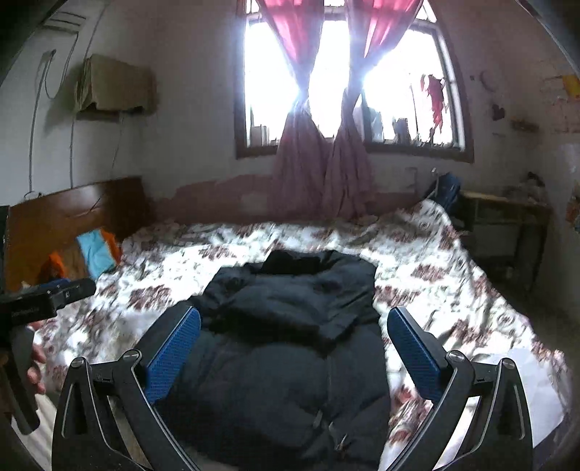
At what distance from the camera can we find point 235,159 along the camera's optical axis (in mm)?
1454

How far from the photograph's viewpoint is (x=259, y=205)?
153.0 centimetres

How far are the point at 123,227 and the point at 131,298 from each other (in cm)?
110.7

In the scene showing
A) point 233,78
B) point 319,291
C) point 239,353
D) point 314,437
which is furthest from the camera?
point 233,78

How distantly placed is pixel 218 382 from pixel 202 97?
1.77 meters

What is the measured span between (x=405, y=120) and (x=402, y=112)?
70 mm

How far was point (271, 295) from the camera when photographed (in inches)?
18.17

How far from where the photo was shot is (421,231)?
43.58 inches

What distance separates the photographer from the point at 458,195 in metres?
1.04

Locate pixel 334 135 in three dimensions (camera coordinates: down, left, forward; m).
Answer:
(-0.729, -0.279, 1.346)

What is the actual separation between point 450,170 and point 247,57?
5.648ft

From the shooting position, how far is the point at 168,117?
4.539 feet

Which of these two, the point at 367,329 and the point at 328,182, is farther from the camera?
the point at 328,182

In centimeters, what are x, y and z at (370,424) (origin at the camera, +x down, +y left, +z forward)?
(25.0, -11.0, 22.5)

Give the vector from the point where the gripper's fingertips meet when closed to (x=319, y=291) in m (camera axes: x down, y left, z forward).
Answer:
(0.072, -0.065, 0.390)

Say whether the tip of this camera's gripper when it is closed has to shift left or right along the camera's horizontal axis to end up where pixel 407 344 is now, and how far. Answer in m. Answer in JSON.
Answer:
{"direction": "right", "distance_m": 0.052}

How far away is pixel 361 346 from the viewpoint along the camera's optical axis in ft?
1.28

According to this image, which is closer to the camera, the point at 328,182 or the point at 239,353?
the point at 239,353

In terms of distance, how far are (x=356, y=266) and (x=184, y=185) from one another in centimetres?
147.4

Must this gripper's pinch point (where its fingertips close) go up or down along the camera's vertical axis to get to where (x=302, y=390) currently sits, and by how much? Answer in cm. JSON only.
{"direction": "down", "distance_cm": 18.3}

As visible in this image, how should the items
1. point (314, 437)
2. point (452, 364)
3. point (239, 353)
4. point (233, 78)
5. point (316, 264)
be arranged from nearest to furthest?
point (452, 364), point (314, 437), point (239, 353), point (316, 264), point (233, 78)

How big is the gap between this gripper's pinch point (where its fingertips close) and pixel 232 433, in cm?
25.9

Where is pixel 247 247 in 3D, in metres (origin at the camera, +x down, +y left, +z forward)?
(0.010, 0.204, 1.030)

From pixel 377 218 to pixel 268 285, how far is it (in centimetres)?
105.0

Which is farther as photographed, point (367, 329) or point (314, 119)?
point (314, 119)

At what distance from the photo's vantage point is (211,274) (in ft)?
2.47

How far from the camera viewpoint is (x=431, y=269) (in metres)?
0.81
